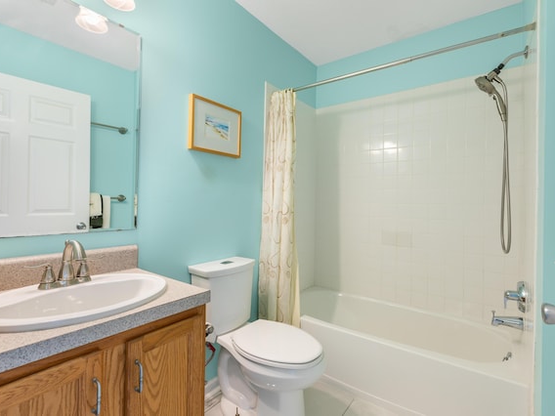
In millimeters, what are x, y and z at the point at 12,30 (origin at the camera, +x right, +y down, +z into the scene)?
(-933, -624, 979)

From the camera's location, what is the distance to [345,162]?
95.8 inches

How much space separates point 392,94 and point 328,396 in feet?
7.31

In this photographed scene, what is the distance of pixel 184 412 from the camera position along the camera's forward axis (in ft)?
3.02

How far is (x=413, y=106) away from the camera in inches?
82.7

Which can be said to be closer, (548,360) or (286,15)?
(548,360)

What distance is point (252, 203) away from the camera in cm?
191

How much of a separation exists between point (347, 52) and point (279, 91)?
0.78 m

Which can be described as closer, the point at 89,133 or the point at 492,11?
the point at 89,133

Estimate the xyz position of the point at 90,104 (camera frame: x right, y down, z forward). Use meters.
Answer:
(-0.79, -0.44, 1.17)

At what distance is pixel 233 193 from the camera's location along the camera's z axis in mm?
1770

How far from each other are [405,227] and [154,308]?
192cm

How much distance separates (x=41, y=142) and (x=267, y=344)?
1265 mm

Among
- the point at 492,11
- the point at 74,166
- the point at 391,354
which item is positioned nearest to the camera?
the point at 74,166

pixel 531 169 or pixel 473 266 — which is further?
pixel 473 266

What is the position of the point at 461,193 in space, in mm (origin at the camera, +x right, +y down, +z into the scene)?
(1318, -101, 1928)

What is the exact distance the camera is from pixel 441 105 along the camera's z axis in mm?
1996

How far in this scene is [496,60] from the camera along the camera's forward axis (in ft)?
5.95

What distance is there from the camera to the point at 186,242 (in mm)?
1504

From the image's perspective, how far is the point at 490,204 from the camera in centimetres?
183

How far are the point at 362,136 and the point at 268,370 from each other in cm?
192

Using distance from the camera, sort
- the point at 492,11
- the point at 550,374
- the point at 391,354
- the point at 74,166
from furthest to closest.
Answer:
the point at 492,11 > the point at 391,354 > the point at 74,166 > the point at 550,374

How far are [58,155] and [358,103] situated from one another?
213 cm
